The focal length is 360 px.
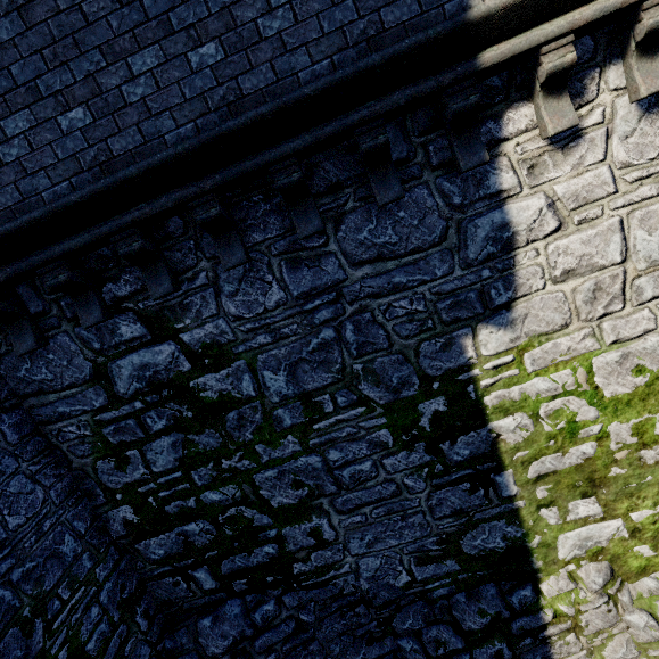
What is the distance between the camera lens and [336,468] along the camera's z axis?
5.41 meters

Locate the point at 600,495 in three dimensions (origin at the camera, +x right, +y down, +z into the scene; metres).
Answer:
(4.04, 2.47, 5.39)

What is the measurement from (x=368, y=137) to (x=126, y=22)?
2.56 m

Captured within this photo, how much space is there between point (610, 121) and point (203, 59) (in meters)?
4.46

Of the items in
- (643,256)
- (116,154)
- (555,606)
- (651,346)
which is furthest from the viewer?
(555,606)

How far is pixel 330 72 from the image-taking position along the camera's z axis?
3.53m

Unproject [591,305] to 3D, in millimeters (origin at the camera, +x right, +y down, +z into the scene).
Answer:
(3371, -313, 4595)

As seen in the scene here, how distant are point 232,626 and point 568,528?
5.47 m

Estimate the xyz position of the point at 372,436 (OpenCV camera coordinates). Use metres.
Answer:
(0.63, 1.52, 5.23)

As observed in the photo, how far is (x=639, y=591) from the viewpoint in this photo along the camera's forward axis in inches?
228

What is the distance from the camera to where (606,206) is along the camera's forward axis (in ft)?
13.9

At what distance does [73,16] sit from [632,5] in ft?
17.7

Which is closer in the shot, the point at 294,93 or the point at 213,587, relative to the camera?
the point at 294,93

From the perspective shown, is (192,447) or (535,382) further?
(192,447)

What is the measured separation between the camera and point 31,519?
4.87 metres

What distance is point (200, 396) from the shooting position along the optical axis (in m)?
5.14

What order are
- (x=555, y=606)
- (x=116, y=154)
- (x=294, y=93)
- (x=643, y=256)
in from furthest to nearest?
(x=555, y=606) > (x=643, y=256) > (x=116, y=154) > (x=294, y=93)

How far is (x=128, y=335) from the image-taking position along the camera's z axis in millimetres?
4923

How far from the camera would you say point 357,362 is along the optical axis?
4.92 meters

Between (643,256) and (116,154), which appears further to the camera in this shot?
(643,256)

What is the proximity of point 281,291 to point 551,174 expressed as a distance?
353 cm

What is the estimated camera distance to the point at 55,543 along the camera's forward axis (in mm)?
5045

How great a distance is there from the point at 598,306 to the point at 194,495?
6.25 metres
